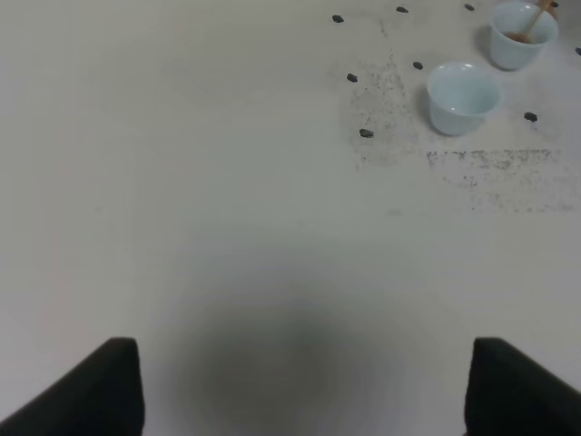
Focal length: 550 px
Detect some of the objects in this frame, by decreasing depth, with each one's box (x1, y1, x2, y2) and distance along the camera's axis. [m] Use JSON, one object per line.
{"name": "white cup", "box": [490, 2, 558, 70], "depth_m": 0.458}
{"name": "white cup", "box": [428, 62, 501, 136], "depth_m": 0.425}

